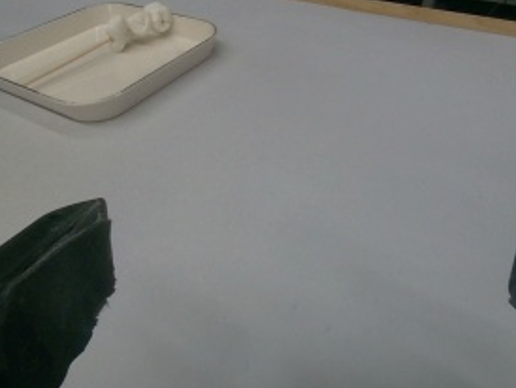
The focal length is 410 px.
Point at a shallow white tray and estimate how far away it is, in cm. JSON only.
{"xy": [95, 87], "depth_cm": 30.3}
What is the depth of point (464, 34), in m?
0.365
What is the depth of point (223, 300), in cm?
17.4
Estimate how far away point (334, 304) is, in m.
0.171
